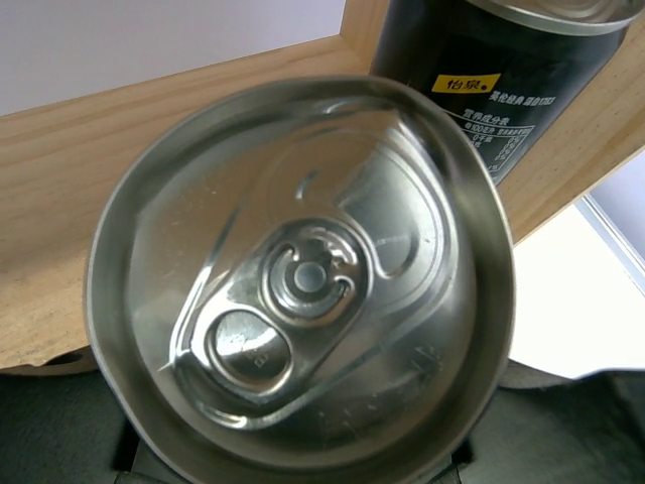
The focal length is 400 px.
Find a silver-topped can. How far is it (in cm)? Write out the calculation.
Position in the image: (301, 272)
Endpoints: (87, 280), (513, 280)
Size in the image = 513 - 87 = 426 px
Real size: about 7.6 cm
Distance = focal length * real size / size in the image = 400 * 7.6 / 426 = 7.1 cm
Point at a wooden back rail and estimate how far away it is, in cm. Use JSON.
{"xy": [61, 180], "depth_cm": 20.8}
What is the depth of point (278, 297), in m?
0.07
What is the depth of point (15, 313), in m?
0.18
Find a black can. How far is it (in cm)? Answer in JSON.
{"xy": [504, 72], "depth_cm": 8.7}
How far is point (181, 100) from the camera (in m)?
0.24
